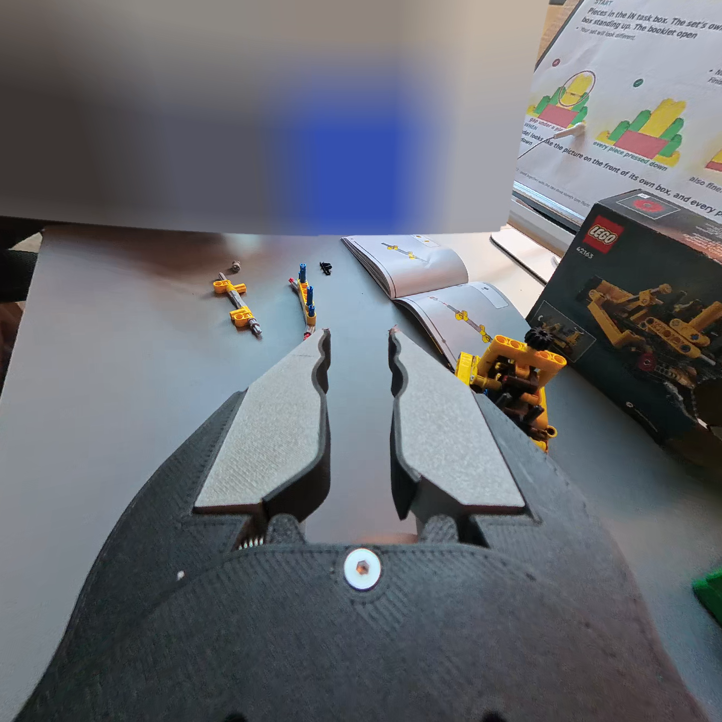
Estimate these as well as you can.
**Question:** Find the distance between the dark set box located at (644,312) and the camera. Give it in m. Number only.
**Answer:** 0.204

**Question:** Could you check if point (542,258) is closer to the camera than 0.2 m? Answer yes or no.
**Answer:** No

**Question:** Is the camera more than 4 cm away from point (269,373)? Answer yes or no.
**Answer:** Yes

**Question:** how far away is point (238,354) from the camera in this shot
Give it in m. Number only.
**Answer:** 0.226

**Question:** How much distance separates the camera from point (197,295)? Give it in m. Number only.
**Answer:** 0.262

